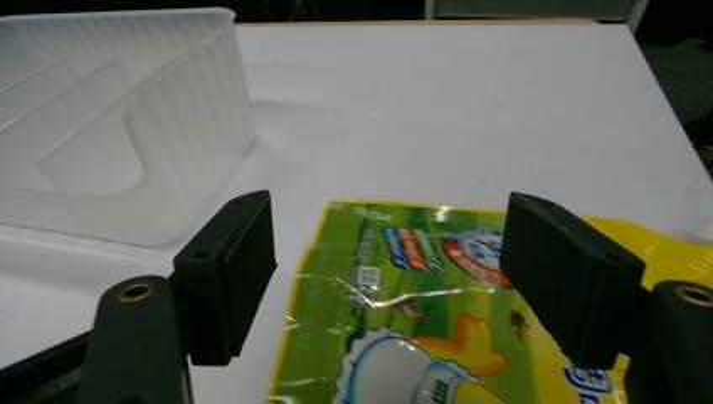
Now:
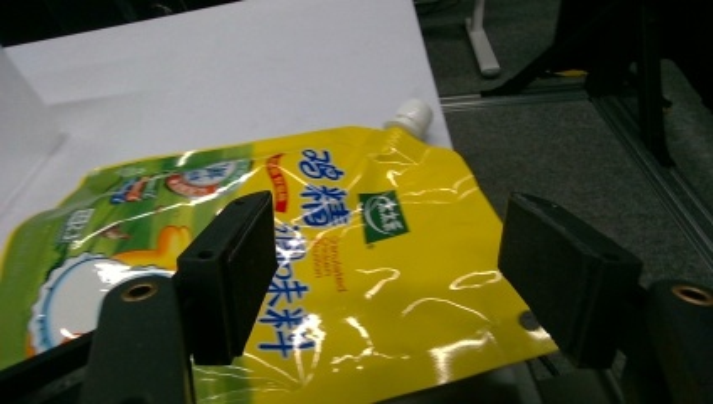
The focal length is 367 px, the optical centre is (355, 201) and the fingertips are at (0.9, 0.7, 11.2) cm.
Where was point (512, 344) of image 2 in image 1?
out of view
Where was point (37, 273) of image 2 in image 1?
[337, 339]
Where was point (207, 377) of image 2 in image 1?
out of view
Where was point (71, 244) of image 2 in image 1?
[367, 311]
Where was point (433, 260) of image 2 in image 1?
out of view
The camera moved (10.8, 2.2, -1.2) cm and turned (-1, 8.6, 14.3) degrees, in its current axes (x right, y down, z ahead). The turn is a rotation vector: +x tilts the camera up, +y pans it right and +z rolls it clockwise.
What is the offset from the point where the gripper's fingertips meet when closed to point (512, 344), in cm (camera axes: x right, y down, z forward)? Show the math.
Match in image 1: out of view, so can't triangulate
Depth ≈ 12.1 cm
Right of the camera = (x - centre x) × depth / focal length = (512 - 355) × 12.1 / 367 = 5.2 cm
Down from the camera = (y - centre y) × depth / focal length = (344 - 201) × 12.1 / 367 = 4.7 cm
From the fingertips = (right, down, depth) - fingertips = (5.2, 4.7, 12.1) - (0.9, 0.7, 11.2) = (4.3, 4.0, 0.9) cm
Between the fingers? no
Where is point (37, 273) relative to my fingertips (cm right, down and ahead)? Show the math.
Match in image 1: (337, 339)
Lens distortion: small
With the camera's turn undone = (337, 339) rotated by (1, -8.6, -14.3) degrees = (316, 340)
Disparity in x = 316 - 37 = 279 px
Pixels from centre = 316 - 355 = -39 px
Depth = (focal length × move right - pixels from centre × move ahead) / disparity = (367 × 10.8 - (-39) × (-1.2)) / 279 = (3963.6 - 46.8) / 279 = 3916.8 / 279 = 14.0 cm
Right of the camera ≈ -12.3 cm
Down from the camera ≈ 2.8 cm
From the fingertips = (right, down, depth) - fingertips = (-12.3, 2.8, 14.0) - (0.9, 0.7, 11.2) = (-13.2, 2.1, 2.8) cm
Between the fingers? no
